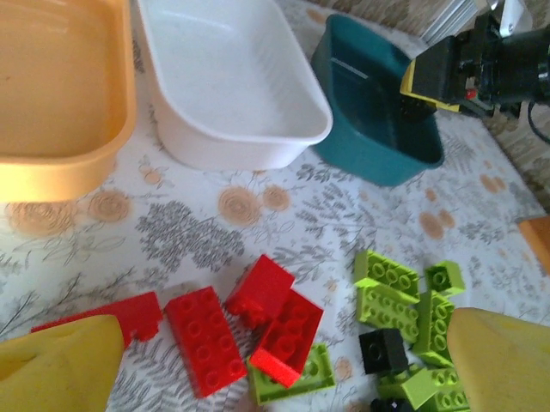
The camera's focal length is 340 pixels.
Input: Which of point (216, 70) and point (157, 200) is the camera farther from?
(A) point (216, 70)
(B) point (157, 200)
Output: (A)
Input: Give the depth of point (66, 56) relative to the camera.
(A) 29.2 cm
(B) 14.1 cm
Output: (A)
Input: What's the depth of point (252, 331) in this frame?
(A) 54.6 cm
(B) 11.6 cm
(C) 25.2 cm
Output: (C)
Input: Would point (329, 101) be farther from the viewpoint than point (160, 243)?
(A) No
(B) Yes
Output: (B)
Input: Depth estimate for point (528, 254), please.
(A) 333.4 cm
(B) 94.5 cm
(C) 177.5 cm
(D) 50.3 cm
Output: (D)
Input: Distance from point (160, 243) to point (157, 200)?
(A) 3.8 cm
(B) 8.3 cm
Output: (A)
